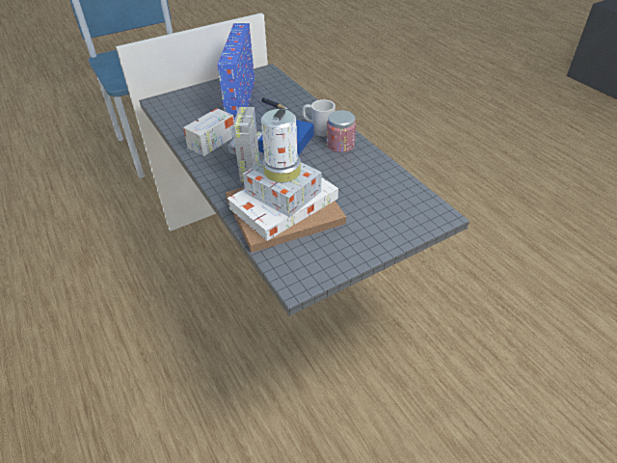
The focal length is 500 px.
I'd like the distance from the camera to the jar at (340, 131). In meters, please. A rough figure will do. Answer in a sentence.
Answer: That's 1.4 m.
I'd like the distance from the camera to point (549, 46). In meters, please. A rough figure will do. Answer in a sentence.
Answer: That's 3.4 m.
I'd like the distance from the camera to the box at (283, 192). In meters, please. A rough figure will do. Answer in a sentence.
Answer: That's 1.1 m.
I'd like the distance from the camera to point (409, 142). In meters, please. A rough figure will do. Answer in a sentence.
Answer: That's 2.6 m.
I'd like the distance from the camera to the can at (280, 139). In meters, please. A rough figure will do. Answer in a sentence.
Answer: That's 1.0 m.
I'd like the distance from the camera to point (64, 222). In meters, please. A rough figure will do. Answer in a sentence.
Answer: That's 2.2 m.
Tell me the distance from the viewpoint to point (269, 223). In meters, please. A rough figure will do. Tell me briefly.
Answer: Approximately 1.1 m.
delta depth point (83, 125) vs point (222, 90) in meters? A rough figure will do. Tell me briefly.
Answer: Estimated 1.3 m.
